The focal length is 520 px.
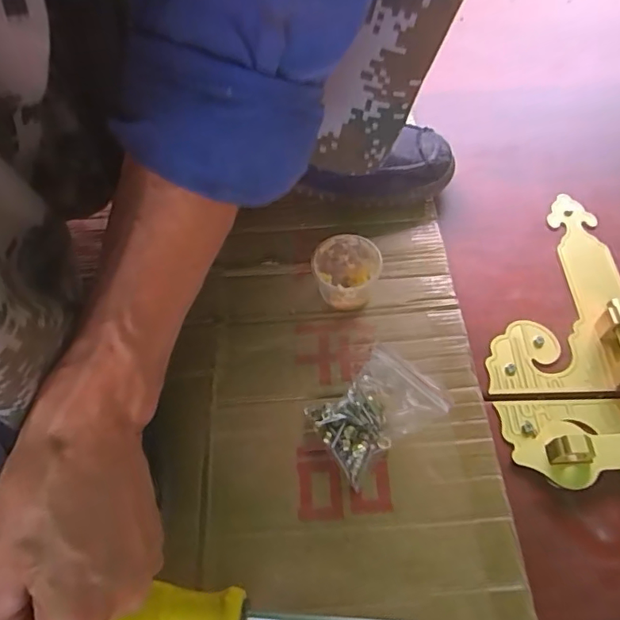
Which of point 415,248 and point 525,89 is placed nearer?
point 415,248

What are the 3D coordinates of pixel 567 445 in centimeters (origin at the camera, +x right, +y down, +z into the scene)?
(16.5, 8.7, 33.3)

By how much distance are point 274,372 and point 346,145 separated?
0.177m

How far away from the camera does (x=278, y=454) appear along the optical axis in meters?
0.361

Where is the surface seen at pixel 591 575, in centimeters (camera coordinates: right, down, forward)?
(17.2, 16.2, 31.7)

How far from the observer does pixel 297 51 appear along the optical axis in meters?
0.219

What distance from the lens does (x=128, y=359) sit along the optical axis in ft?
0.765

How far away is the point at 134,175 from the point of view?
239 mm

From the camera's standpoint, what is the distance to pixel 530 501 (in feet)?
1.113

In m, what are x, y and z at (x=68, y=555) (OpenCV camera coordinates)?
(-0.100, 0.102, 0.216)

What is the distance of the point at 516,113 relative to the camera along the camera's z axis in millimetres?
555

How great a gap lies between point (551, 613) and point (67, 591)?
269mm

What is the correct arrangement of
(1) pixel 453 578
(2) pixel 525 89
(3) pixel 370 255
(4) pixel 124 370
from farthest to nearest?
(2) pixel 525 89 → (3) pixel 370 255 → (1) pixel 453 578 → (4) pixel 124 370

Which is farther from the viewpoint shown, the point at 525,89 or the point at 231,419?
the point at 525,89

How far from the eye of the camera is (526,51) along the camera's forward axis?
0.610 meters

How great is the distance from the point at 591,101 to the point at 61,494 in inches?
24.08

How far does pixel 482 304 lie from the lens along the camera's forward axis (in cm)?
43.1

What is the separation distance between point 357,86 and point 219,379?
0.760 ft

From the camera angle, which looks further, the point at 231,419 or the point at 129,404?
the point at 231,419

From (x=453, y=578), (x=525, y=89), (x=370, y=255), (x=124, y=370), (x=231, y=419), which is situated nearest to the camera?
(x=124, y=370)

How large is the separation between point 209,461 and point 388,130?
267 mm

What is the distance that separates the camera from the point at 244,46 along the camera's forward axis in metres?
0.217
